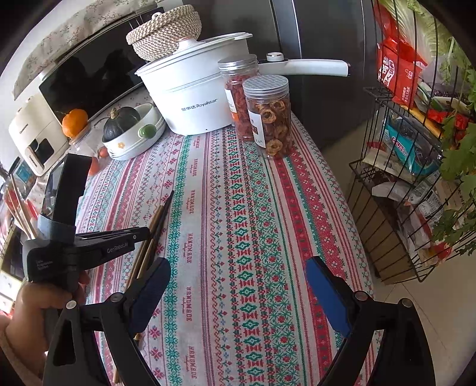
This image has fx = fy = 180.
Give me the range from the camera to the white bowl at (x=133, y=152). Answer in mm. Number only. 342
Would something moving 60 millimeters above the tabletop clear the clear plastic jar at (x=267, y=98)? nope
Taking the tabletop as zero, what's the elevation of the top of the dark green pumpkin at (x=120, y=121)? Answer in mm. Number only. 115
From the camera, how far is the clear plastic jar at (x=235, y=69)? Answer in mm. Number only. 197
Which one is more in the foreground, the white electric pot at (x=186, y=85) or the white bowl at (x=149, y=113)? white electric pot
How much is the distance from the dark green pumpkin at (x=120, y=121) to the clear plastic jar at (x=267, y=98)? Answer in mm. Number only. 324
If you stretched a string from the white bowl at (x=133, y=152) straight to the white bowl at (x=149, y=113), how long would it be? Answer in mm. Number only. 91
